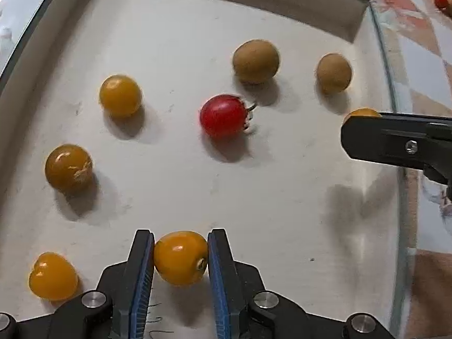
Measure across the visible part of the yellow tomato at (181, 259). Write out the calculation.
Physical size ~ 2.2 cm
Edge pixels: (181, 230), (181, 287)
Size in pixels = 287 - 230 = 57 px
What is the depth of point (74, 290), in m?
0.12
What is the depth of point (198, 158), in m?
0.16
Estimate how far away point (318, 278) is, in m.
0.15
